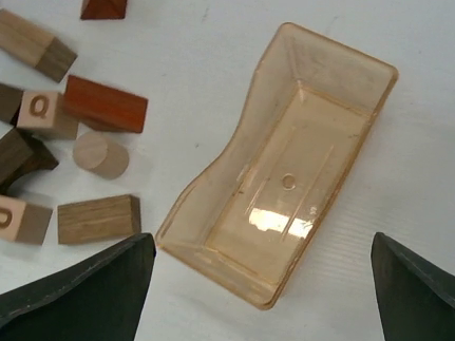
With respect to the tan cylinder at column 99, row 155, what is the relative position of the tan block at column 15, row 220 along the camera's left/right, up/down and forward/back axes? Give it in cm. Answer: 6.1 centimeters left, 4.6 centimeters down and 0.1 centimeters back
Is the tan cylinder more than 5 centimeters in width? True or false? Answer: false
